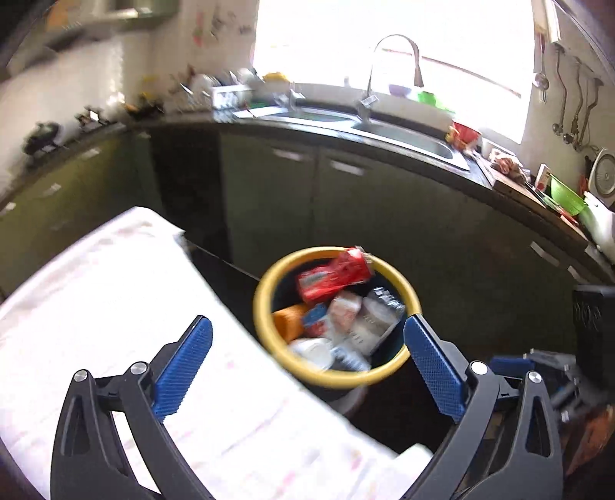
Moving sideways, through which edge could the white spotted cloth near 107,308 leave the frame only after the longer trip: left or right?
right
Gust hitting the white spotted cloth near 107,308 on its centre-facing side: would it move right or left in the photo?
left
